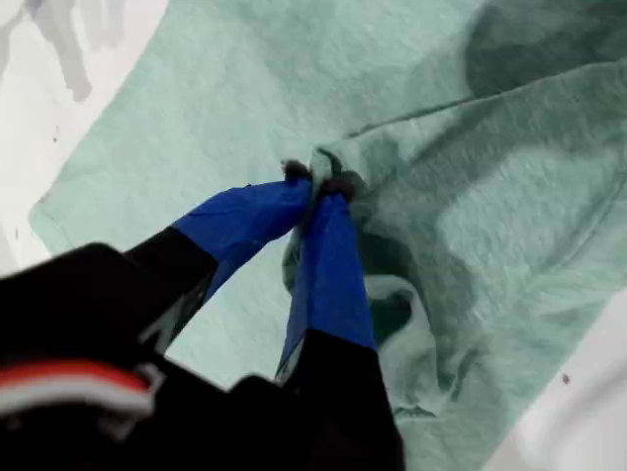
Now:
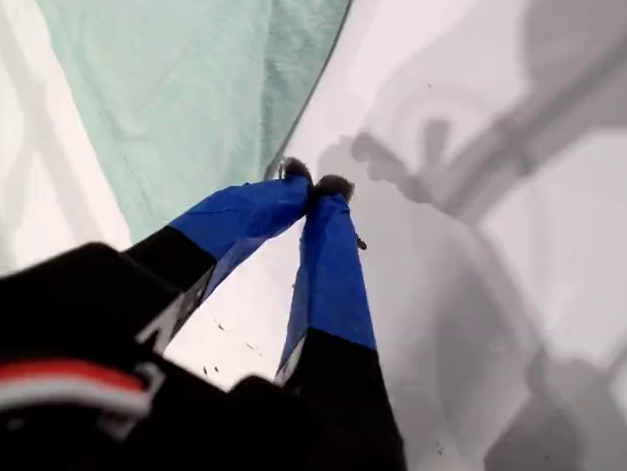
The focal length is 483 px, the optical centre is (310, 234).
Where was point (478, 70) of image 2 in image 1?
out of view
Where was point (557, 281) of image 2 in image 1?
out of view
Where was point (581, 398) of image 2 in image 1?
out of view
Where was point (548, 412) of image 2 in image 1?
out of view
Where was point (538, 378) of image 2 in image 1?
out of view
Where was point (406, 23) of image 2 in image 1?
out of view
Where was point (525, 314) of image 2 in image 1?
out of view
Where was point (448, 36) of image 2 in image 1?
out of view
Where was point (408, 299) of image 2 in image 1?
out of view
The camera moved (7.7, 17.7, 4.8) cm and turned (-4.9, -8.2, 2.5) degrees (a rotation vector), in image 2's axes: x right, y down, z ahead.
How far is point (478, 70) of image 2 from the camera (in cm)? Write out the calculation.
Same point in image 1: out of view, so can't triangulate
Depth: about 15.2 cm
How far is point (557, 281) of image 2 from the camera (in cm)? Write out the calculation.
Same point in image 1: out of view, so can't triangulate
Depth: about 15.0 cm
